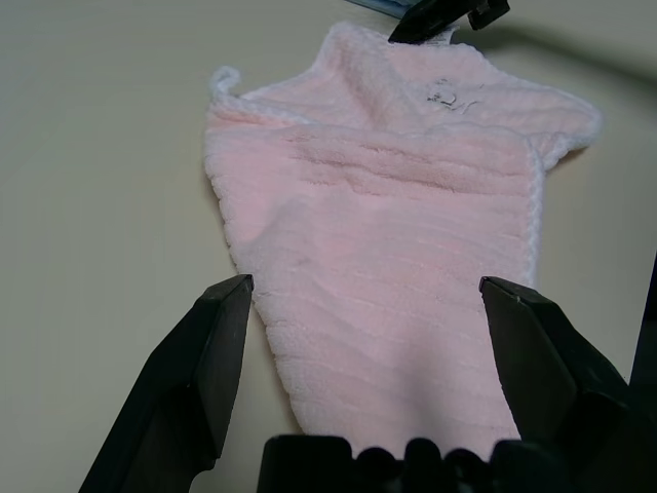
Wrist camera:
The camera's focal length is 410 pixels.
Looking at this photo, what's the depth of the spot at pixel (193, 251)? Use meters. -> About 0.215 meters from the camera.
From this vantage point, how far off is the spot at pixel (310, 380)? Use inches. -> 6.6 inches or so.
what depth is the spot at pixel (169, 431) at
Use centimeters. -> I'd estimate 7.3 centimeters.
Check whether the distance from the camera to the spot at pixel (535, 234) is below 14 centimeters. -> No
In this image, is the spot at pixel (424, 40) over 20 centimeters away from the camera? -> Yes
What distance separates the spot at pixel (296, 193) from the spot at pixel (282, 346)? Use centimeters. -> approx 10.0 centimeters
